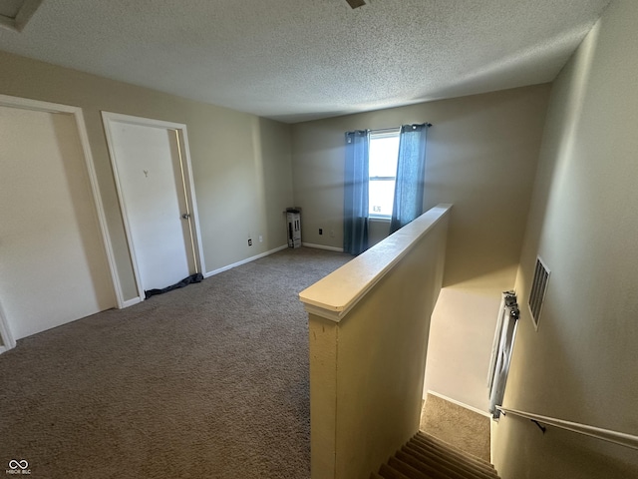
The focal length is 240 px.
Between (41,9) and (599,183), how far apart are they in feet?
10.9

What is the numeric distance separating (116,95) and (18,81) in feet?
2.19

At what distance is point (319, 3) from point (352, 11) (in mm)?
221

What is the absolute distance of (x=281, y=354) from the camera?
2031 mm

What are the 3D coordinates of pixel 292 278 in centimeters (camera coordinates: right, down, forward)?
(-38, 57, 353)

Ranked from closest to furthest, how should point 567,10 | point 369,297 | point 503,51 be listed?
point 369,297 → point 567,10 → point 503,51

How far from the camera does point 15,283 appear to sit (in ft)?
7.06

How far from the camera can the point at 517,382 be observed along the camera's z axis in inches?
86.6

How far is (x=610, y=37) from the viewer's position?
1414 mm

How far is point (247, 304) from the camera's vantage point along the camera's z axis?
2.83m

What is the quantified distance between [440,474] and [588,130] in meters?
2.40

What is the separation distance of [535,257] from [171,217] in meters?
4.18

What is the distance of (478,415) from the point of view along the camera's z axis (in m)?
3.76

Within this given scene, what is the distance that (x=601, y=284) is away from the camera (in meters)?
1.12

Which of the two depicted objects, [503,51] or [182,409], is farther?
[503,51]

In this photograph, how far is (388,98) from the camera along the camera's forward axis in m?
3.28

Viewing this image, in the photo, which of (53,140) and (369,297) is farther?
(53,140)

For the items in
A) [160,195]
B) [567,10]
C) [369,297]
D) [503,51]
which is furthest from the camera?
[160,195]

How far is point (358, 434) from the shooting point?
43.8 inches

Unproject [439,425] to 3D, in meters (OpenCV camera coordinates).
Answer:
(1.77, 2.74, 3.58)

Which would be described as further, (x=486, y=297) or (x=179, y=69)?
(x=486, y=297)

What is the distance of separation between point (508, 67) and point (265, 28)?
2332mm

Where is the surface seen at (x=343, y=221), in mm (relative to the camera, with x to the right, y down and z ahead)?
(458, -346, 4562)
